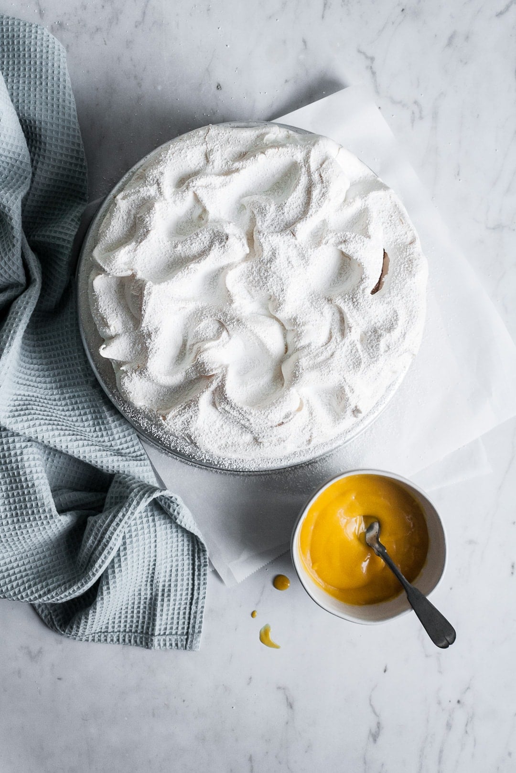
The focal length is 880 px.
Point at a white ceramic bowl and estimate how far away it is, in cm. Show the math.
Position in the image: (401, 600)
Edge pixels: (309, 595), (442, 527)
Size in pixels = √((442 − 309)² + (595 − 527)²) = 149 px
Actual size ≈ 11.1 cm
Depth = focal length × actual size / size in pixels = 880 × 11.1 / 149 = 65.6 cm
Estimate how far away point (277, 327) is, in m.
0.583
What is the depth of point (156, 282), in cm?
57.3
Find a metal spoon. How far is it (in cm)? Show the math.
Position in the image: (414, 595)
Edge pixels: (367, 528), (448, 644)
Size in pixels = √((448 − 367)² + (644 − 528)²) = 141 px
Actual size ≈ 10.1 cm
Depth = focal length × actual size / size in pixels = 880 × 10.1 / 141 = 63.0 cm
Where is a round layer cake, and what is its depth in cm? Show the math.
Position in the image: (258, 293)
Edge pixels: (218, 126), (295, 462)
Size in pixels = √((295 − 218)² + (462 − 126)²) = 345 px
Actual size ≈ 22.8 cm
Depth = focal length × actual size / size in pixels = 880 × 22.8 / 345 = 58.2 cm
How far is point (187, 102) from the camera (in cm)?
70.3
